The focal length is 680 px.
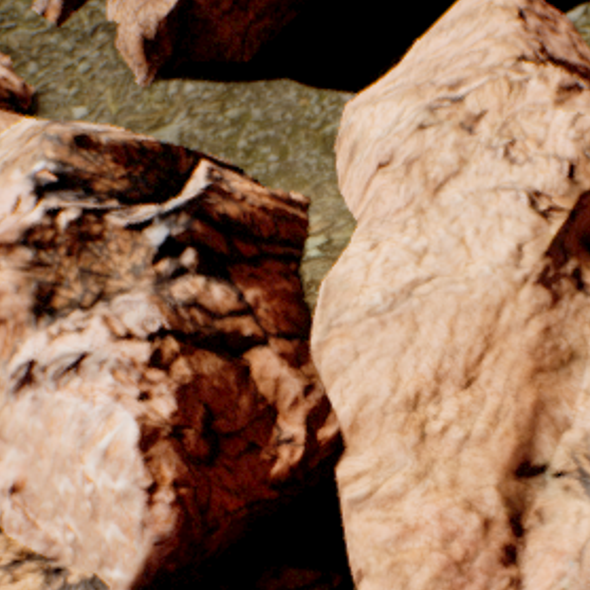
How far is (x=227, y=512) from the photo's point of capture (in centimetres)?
1585

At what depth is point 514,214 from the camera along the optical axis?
18.9 metres

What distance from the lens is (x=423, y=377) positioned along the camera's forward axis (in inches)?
676

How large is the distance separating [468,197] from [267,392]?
326 inches

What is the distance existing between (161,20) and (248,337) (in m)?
18.3

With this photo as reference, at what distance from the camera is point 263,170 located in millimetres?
27801

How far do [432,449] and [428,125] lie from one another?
1105cm

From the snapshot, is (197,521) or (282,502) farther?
(282,502)

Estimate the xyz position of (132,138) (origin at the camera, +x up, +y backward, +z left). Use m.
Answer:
(4.58, -23.73, 4.89)

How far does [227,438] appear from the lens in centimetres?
1695

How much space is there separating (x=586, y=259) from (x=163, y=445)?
12.1 metres

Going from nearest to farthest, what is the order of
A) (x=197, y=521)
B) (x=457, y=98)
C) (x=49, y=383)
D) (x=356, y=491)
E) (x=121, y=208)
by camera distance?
(x=197, y=521) < (x=356, y=491) < (x=49, y=383) < (x=121, y=208) < (x=457, y=98)

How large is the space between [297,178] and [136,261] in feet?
30.8

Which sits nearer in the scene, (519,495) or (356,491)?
(519,495)

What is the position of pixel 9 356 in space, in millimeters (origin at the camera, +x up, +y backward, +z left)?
(-1863, -19478, 7507)

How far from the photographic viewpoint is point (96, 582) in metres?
16.4

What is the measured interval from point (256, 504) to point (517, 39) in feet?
59.5

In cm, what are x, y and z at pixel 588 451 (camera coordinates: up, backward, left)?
(-375, -1520, -712)

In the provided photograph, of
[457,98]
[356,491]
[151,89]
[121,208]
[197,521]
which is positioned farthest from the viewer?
[151,89]

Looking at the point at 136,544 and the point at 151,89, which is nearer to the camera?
the point at 136,544

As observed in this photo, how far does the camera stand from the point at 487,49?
24409 mm

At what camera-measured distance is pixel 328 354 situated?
18841 mm

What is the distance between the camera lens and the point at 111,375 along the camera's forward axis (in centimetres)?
1679
